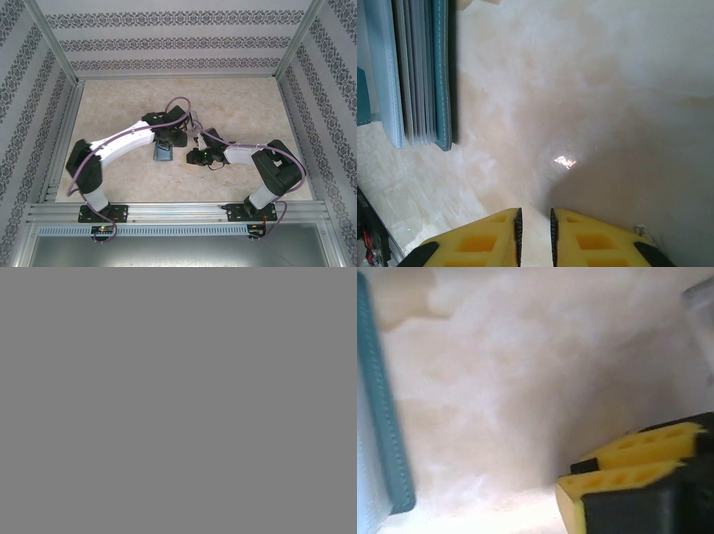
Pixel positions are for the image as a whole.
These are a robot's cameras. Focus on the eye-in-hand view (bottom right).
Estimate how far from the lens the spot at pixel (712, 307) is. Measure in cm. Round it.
14cm.
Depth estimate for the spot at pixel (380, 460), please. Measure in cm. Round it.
19cm.
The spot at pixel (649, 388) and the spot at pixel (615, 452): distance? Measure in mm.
40mm.
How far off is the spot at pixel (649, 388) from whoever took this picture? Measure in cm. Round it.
24cm.
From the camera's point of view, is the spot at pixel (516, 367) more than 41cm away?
No.
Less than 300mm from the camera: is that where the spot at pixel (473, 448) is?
Yes.
